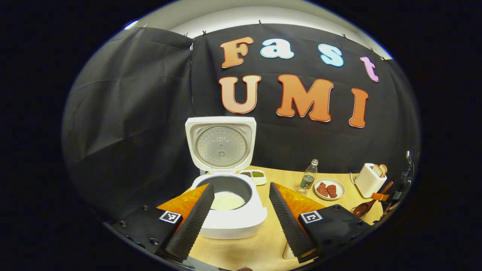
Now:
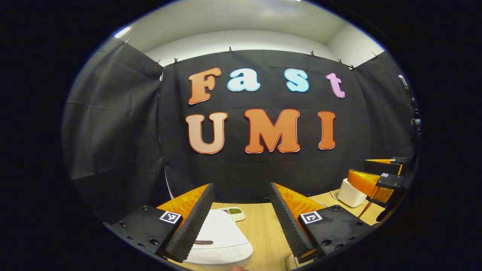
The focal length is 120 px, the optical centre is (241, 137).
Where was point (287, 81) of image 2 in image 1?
[322, 54]
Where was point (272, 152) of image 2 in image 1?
[302, 118]
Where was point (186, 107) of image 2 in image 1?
[219, 70]
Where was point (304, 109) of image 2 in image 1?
[338, 82]
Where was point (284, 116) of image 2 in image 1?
[317, 85]
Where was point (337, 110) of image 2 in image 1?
[370, 92]
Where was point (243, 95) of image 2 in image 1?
[277, 61]
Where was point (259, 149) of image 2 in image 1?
[290, 113]
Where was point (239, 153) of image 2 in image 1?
[271, 114]
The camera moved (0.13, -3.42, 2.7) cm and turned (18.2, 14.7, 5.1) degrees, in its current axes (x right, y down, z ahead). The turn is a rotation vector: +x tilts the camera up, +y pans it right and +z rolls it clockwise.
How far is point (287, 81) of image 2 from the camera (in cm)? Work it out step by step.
Same point in image 1: (322, 54)
Lens distortion: too large to triangulate
Depth: about 75.8 cm
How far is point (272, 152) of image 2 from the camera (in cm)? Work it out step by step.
Same point in image 1: (302, 118)
Lens distortion: too large to triangulate
Depth: about 75.8 cm
